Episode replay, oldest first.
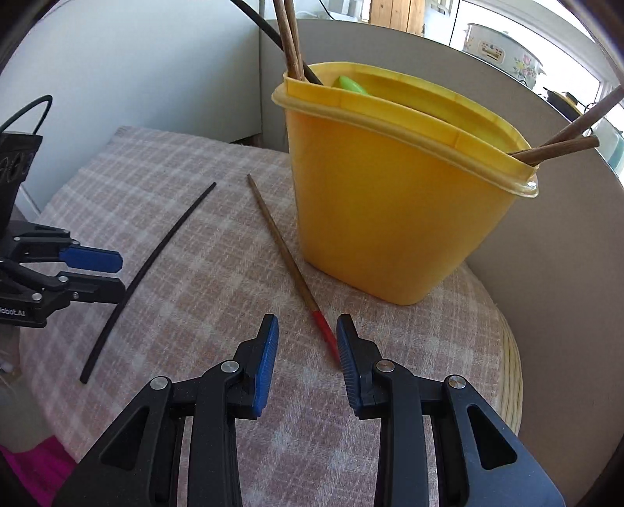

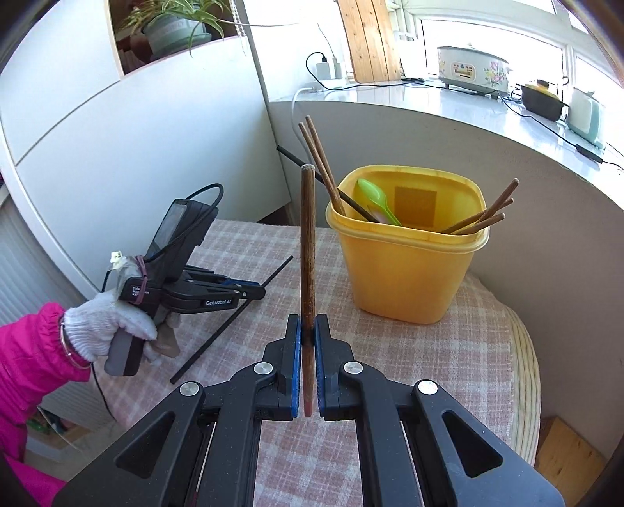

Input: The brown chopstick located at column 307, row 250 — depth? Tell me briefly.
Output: Roughly 3.8 in from the viewpoint.
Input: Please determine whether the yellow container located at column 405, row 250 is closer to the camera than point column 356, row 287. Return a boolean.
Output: true
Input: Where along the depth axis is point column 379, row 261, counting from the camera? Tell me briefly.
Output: It's about 7.5 in away.
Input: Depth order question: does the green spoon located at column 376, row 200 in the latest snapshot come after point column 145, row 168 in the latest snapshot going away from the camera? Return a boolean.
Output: false
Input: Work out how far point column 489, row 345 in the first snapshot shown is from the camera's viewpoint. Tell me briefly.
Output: It's 5.8 in away.
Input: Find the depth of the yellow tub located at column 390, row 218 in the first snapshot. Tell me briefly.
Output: About 4.3 in.
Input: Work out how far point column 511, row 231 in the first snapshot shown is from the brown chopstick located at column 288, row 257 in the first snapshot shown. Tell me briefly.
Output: 9.3 in or so.
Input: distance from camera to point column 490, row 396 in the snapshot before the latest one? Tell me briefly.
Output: Point column 490, row 396 in the snapshot before the latest one sits about 4.8 in away.
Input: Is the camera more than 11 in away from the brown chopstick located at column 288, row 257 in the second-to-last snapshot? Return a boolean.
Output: false
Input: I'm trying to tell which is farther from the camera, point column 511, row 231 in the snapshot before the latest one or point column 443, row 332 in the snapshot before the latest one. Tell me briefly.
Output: Point column 511, row 231 in the snapshot before the latest one is farther.
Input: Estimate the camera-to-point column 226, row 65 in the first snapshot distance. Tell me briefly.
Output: Point column 226, row 65 in the first snapshot sits about 14.4 in away.
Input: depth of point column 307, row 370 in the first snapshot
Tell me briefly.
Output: Around 5.6 in.
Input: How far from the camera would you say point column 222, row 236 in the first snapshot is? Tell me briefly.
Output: I'd say 8.0 in.
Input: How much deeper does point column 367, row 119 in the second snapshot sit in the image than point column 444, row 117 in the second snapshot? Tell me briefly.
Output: 3.9 in more distance.
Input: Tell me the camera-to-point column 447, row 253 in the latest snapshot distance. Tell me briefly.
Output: Estimated at 5.9 in.
